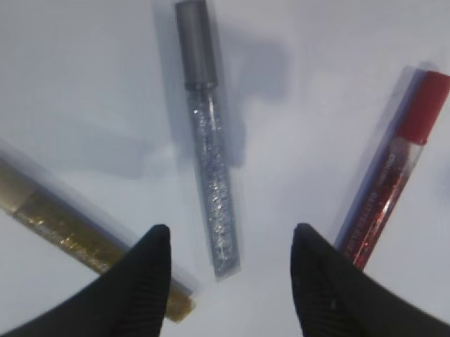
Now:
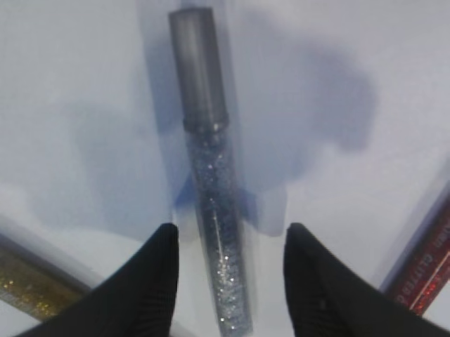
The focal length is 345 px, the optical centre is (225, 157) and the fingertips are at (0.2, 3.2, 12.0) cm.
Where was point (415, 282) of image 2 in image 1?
[366, 216]
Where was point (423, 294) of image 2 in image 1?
[373, 225]
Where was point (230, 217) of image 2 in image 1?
[220, 157]
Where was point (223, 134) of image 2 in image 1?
[214, 91]
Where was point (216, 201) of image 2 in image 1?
[209, 145]
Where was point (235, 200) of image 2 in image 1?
[224, 143]
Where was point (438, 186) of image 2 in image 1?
[378, 136]
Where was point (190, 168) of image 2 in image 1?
[189, 119]
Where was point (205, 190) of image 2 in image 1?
[201, 136]
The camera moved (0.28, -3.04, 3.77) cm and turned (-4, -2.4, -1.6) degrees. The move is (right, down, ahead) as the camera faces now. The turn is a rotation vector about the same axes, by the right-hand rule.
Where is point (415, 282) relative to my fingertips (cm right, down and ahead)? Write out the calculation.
Match in image 1: (366, 216)
Lens distortion: small
Corrected for the turn = (366, 216) rotated by (4, 2.4, 1.6) degrees = (380, 196)
Shift in y = 196 - 282 = -86 px
Pixels from centre = 196 - 157 = 39 px
Depth = (focal length · move down - pixels from centre · move ahead) / shift = (345 · (-3.04) - 39 · 3.77) / (-86) = (-1048.8 - 147.03) / (-86) = -1195.83 / (-86) = 13.9 cm
Right of the camera = (x - centre x) · depth / focal length = (415 - 225) · 13.9 / 345 = 7.7 cm
Down from the camera = (y - centre y) · depth / focal length = (282 - 157) · 13.9 / 345 = 5.0 cm
From the fingertips = (right, down, depth) - fingertips = (7.7, 5.0, 13.9) - (0.2, 3.2, 12.0) = (7.5, 1.8, 1.9) cm
Would the fingertips close on that exact spot? no
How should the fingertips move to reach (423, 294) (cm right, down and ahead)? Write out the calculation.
Match in image 1: (373, 225)
Lens distortion: small
Corrected for the turn = (373, 225) rotated by (4, 2.4, 1.6) degrees = (387, 206)
Shift in y = 206 - 294 = -88 px
Pixels from centre = 206 - 157 = 49 px
Depth = (focal length · move down - pixels from centre · move ahead) / shift = (345 · (-3.04) - 49 · 3.77) / (-88) = (-1048.8 - 184.73) / (-88) = -1233.53 / (-88) = 14.0 cm
Right of the camera = (x - centre x) · depth / focal length = (423 - 225) · 14.0 / 345 = 8.0 cm
Down from the camera = (y - centre y) · depth / focal length = (294 - 157) · 14.0 / 345 = 5.6 cm
From the fingertips = (right, down, depth) - fingertips = (8.0, 5.6, 14.0) - (0.2, 3.2, 12.0) = (7.8, 2.4, 2.0) cm
Would the fingertips close on that exact spot? no
